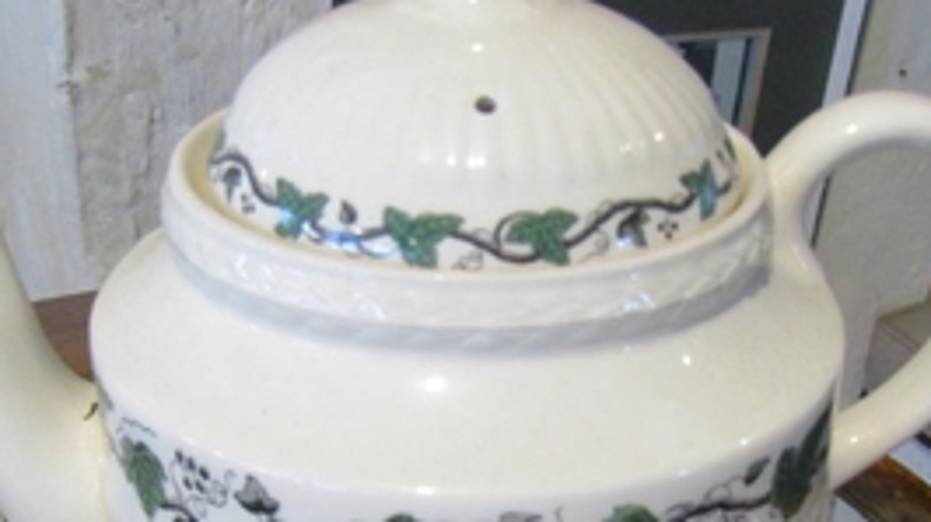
[request] What's the distance from my viewpoint to the white ceramic teapot seen at (x=446, y=383)?
[reply] 14.1 inches
[request] How far apart are the teapot lid seen at (x=474, y=110) and the white ceramic teapot seen at (x=446, y=383) in real space, point to point?
[reply] 2.2 inches
[request] What's the range from the camera to the teapot lid seen at (x=474, y=110)?
[reply] 14.4 inches
